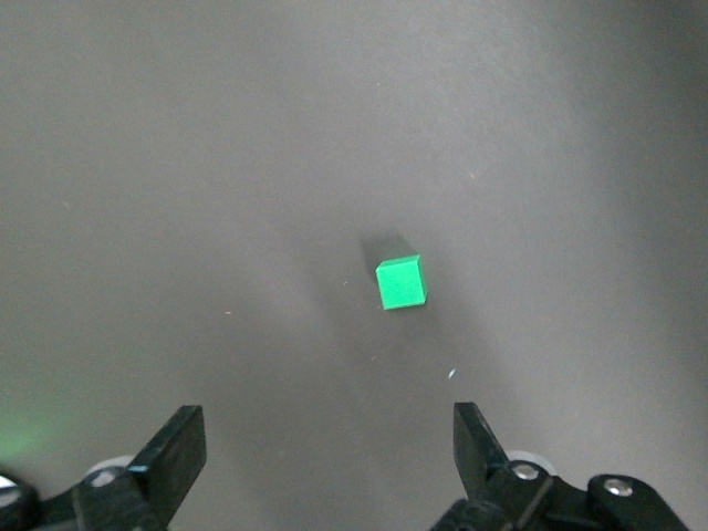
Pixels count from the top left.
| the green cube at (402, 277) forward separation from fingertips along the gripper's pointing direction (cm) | 19.5 |
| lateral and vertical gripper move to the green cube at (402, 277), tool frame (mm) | right: 47, then up: 40 |
